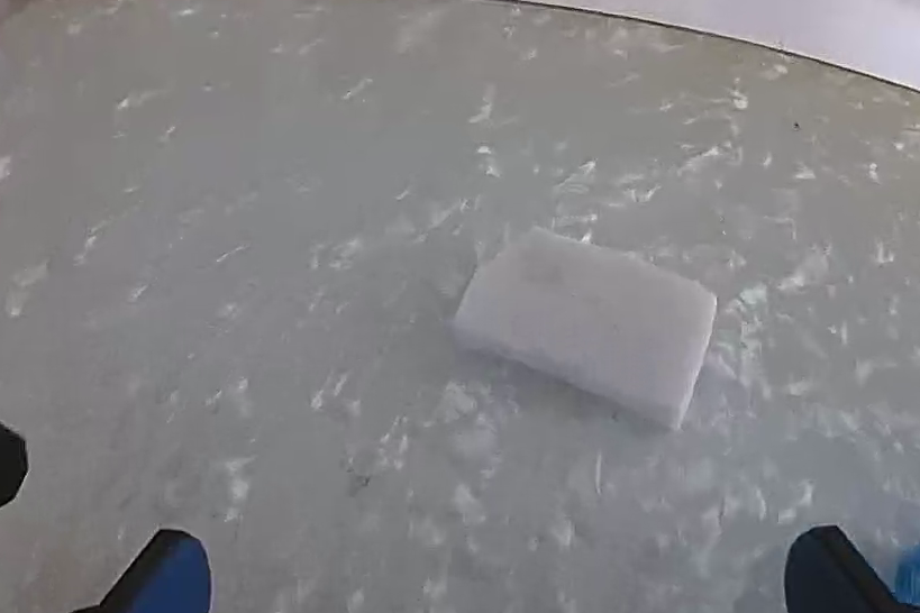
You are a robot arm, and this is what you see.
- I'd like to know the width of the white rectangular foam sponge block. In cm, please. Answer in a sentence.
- To grasp the white rectangular foam sponge block, the gripper must open about 5.1 cm.
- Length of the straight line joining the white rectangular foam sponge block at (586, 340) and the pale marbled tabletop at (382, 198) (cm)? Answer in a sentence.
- The Euclidean distance from the white rectangular foam sponge block to the pale marbled tabletop measures 10.1 cm.
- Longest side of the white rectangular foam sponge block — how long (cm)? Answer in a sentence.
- The estimate for the length of the white rectangular foam sponge block is 8.6 cm.
